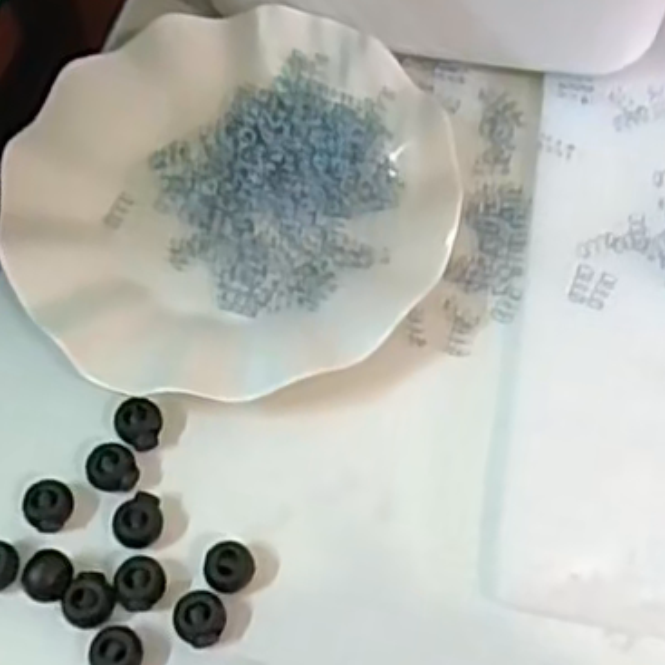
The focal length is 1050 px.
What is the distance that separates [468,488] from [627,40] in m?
0.217

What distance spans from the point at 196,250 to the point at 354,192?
7.0 centimetres

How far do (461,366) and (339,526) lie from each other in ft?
0.265

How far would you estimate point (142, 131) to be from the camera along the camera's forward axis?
0.462 m

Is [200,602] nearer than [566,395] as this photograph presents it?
Yes

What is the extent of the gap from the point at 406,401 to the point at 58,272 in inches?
5.90

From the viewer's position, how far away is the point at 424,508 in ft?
1.285

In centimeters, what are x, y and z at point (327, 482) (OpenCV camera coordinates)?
(-0.2, 5.7, 39.8)

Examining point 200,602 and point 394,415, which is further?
point 394,415

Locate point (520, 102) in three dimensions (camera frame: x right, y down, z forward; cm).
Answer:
(8.7, -10.6, 48.2)

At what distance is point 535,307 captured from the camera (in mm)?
423

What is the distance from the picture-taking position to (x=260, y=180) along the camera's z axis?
443 mm

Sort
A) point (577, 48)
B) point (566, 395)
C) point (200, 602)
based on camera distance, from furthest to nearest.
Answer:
point (577, 48) > point (566, 395) > point (200, 602)

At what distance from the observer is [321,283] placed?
424 millimetres

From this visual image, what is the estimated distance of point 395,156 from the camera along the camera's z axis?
1.441ft

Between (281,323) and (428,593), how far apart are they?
0.118 m

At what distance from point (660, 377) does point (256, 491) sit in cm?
16.1

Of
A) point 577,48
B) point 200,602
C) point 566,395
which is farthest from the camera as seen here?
point 577,48

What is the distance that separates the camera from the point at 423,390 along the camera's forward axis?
0.414 meters

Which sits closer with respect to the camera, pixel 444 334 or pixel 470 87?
pixel 444 334

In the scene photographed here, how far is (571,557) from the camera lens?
14.90 inches

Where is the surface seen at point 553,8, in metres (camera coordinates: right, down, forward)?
(0.094, -0.138, 0.443)

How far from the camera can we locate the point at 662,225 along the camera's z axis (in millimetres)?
438
